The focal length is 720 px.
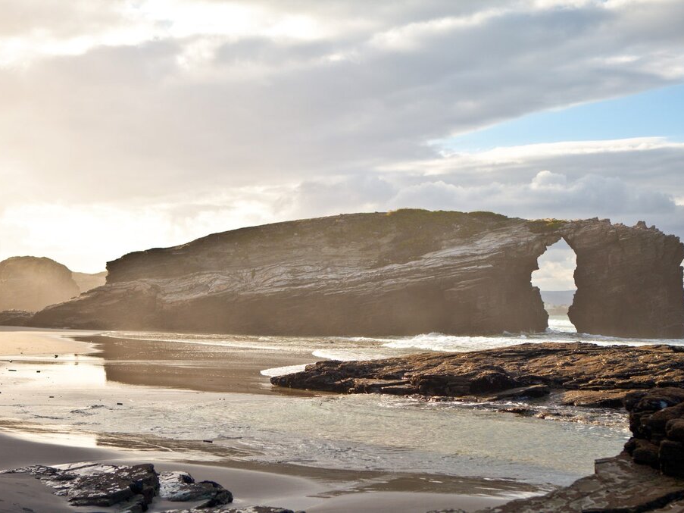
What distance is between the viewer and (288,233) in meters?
69.5

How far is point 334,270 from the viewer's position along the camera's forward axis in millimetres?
63863

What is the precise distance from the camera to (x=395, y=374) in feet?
65.4

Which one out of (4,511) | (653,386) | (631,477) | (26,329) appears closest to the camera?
(4,511)

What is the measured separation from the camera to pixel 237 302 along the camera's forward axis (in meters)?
64.4

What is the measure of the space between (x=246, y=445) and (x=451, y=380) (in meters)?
8.25

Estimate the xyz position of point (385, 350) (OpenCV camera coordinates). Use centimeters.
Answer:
(209, 447, 3400)

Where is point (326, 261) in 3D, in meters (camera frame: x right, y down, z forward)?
(-1.37, 0.48, 64.97)

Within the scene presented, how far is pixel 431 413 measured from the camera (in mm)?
15353

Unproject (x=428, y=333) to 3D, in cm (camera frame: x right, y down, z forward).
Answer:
(707, 626, 5842)

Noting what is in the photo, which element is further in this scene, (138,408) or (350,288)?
(350,288)

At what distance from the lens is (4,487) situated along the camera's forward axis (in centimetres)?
730

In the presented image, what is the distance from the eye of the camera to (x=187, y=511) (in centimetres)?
696

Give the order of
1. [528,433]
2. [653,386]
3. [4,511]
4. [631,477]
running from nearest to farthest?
1. [4,511]
2. [631,477]
3. [528,433]
4. [653,386]

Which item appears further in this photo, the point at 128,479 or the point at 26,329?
the point at 26,329

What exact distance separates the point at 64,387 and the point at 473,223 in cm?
5071

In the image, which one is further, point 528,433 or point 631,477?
point 528,433

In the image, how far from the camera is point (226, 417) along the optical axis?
14.1 metres

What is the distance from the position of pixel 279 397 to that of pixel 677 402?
10.2m

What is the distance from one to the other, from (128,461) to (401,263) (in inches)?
2103

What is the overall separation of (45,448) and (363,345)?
32.5 m

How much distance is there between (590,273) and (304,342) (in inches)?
1120

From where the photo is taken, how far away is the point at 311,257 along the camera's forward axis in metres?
66.2
